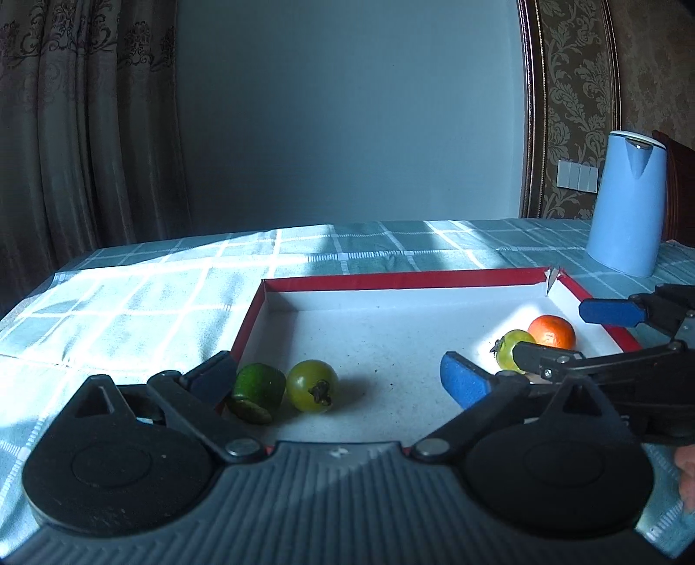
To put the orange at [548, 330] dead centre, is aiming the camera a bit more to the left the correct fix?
No
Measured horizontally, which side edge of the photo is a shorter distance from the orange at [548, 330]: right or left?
Right
